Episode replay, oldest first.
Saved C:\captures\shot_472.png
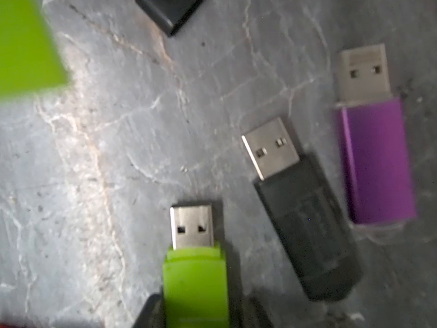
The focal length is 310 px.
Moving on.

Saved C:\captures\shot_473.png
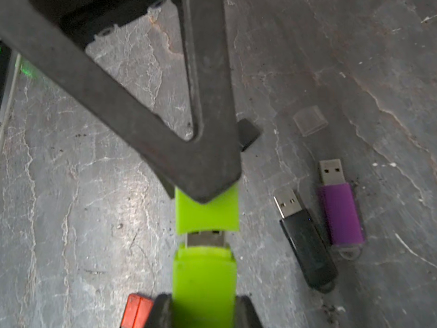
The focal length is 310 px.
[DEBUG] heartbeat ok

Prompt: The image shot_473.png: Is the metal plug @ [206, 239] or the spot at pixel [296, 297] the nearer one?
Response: the metal plug @ [206, 239]

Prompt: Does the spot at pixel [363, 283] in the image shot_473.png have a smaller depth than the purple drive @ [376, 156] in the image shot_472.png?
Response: no

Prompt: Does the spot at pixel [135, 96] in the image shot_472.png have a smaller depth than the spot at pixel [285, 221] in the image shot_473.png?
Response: yes

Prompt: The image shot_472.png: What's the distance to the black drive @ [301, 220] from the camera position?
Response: 89 mm

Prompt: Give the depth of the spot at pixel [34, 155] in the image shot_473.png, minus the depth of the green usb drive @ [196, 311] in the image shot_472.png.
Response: 138 mm

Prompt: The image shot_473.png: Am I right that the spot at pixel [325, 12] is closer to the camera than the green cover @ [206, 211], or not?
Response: no

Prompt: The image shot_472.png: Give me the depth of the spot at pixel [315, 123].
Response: 93 mm

